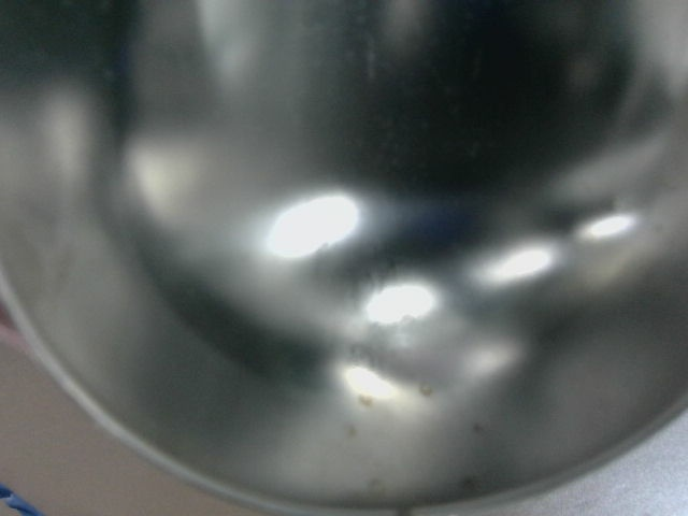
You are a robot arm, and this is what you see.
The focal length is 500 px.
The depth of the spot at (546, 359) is 126 millimeters.
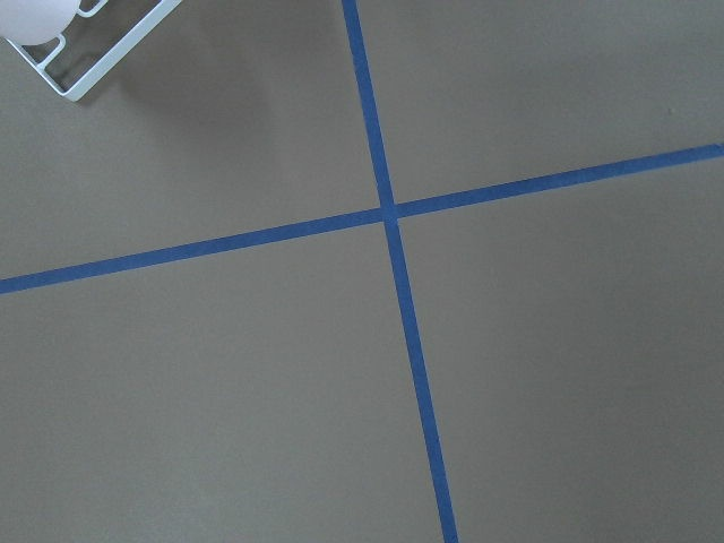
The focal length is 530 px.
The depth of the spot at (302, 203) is 371 millimeters.
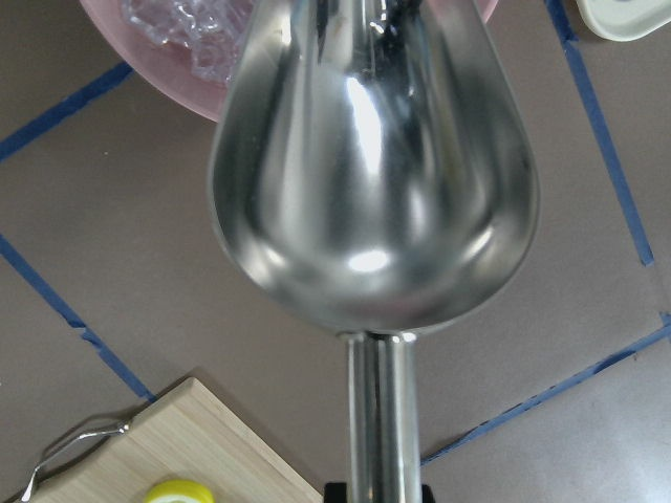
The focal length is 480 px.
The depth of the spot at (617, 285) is 396 millimeters.
